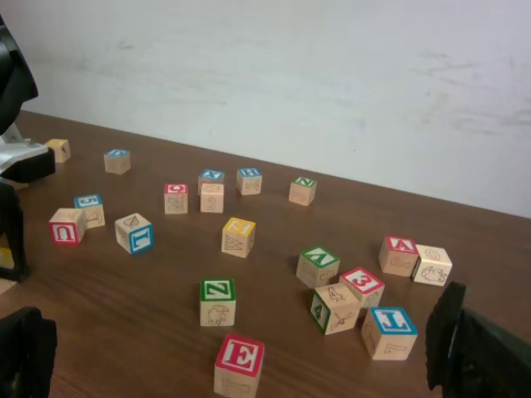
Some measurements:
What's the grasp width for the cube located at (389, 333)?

~4.2 cm

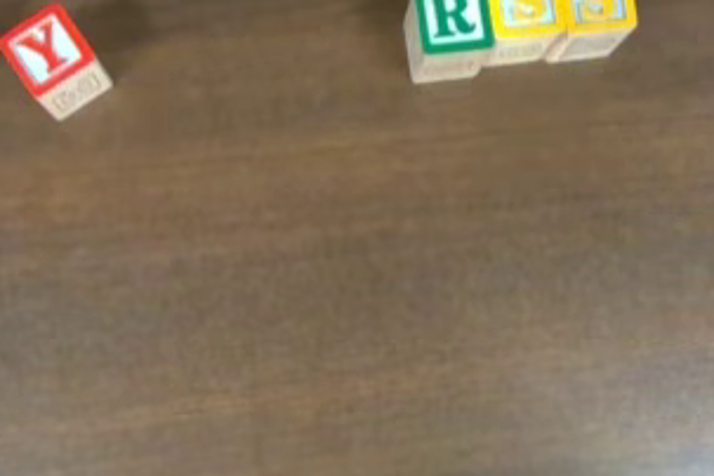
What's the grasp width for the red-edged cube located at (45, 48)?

~3.0 cm

